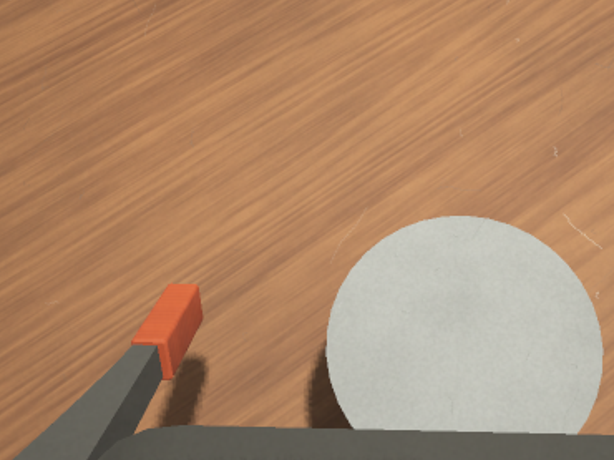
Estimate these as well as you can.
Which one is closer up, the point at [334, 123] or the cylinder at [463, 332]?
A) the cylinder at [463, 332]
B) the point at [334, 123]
A
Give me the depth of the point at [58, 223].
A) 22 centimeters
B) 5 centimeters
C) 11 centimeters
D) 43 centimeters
A
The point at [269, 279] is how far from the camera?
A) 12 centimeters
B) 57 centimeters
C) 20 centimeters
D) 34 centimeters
C
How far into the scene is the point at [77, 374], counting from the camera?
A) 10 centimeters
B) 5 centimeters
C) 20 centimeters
C
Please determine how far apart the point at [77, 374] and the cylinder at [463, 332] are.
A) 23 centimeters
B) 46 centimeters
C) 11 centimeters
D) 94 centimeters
C
